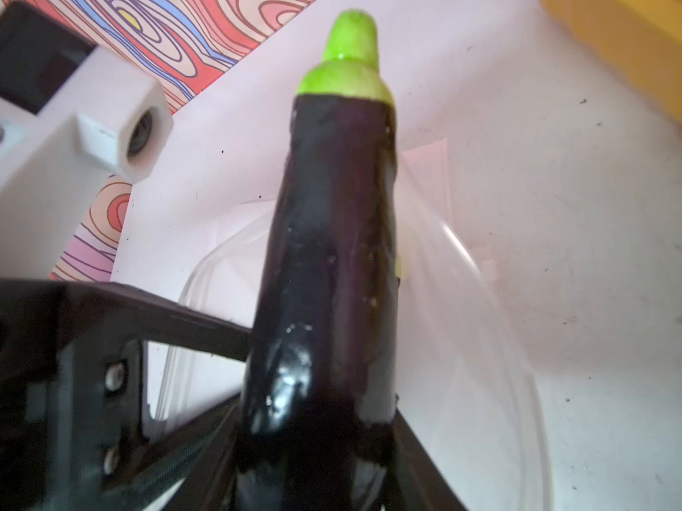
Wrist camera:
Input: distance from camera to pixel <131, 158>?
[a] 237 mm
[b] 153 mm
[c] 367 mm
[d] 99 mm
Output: d
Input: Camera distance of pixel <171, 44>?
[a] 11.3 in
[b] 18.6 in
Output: b
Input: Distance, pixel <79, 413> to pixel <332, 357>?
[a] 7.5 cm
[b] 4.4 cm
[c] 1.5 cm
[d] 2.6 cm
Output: a
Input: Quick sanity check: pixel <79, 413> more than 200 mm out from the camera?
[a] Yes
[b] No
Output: b
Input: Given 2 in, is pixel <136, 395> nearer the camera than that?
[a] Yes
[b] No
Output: b
